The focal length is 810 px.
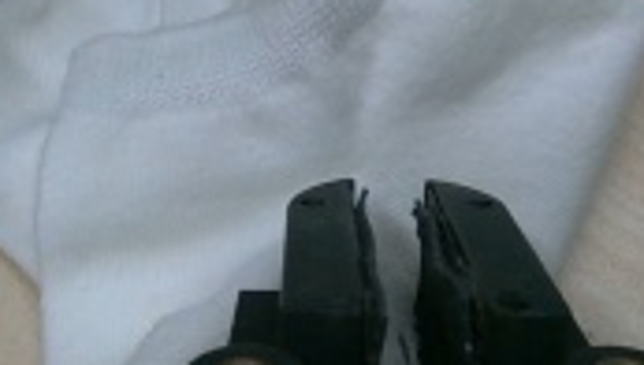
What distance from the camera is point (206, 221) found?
0.10 metres

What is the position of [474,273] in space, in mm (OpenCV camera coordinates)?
(14, 8, 75)

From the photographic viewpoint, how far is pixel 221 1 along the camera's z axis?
0.412 feet

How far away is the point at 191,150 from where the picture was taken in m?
0.10

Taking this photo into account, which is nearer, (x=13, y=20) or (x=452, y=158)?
(x=452, y=158)

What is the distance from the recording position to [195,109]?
98mm

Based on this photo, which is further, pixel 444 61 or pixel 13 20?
pixel 13 20

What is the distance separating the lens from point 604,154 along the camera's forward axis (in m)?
0.11

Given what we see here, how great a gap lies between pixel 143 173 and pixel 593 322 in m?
0.07

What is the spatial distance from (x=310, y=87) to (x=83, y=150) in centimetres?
2.9

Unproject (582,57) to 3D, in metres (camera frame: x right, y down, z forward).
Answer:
(0.032, -0.015, 0.098)

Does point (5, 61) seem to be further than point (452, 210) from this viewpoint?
Yes

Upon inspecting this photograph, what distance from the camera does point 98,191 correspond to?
0.321ft

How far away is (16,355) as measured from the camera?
11.9 cm

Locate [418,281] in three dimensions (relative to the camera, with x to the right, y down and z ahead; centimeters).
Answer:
(1.1, 1.1, 9.0)

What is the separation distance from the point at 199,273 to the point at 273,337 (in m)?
0.03

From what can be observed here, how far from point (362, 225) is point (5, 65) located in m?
0.08

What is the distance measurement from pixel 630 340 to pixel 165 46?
0.242 feet

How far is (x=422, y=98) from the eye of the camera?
0.10 meters

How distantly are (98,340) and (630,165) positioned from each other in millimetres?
81

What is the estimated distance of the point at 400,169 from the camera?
0.10 meters
